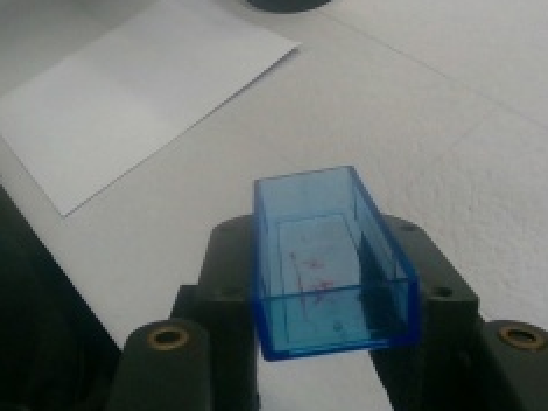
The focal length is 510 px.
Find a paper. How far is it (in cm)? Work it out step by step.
Pixel: (99, 113)
Endpoints: (24, 163), (231, 17)
Size in the image = √((231 − 24)² + (163 − 17)²) = 253 px
Real size ≈ 14.7 cm
Distance = focal length × real size / size in the image = 510 × 14.7 / 253 = 29.6 cm
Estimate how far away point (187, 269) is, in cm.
21.2
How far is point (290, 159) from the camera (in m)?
0.24
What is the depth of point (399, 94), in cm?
25.2
